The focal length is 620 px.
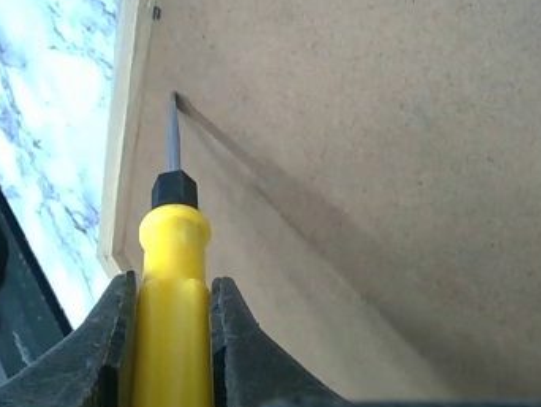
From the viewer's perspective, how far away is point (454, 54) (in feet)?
0.409

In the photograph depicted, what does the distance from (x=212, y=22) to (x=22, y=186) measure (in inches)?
10.97

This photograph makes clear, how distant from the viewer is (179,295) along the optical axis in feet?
0.440

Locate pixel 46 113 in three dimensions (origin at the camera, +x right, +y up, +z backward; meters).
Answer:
(-0.136, 0.055, -0.365)

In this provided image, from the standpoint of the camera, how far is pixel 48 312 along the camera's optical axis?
1.311 feet

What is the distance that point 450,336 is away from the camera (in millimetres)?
139

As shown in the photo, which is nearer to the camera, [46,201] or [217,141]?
[217,141]

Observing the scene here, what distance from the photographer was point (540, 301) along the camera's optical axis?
0.120 meters

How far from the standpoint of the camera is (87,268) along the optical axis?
1.122 ft

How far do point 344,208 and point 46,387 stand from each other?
0.309 feet

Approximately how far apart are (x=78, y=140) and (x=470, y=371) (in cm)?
25.5

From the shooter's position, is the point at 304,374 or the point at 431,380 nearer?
the point at 304,374

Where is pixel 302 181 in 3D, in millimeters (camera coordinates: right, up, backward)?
(8, 6, -168)

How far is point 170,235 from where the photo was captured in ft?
0.501

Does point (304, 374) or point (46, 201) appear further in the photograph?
point (46, 201)

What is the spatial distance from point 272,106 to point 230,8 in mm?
33

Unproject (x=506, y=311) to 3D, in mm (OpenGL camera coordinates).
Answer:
(46, -21, -126)

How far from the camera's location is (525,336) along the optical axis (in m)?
0.124

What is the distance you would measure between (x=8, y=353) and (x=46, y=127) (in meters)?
0.218

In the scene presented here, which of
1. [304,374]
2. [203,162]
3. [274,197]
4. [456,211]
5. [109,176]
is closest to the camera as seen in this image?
[304,374]

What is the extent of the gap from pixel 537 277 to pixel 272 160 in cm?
7.9

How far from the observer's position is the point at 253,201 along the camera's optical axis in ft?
0.619

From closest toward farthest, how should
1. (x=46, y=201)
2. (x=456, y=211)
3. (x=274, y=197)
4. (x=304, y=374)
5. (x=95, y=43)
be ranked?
(x=304, y=374)
(x=456, y=211)
(x=274, y=197)
(x=95, y=43)
(x=46, y=201)
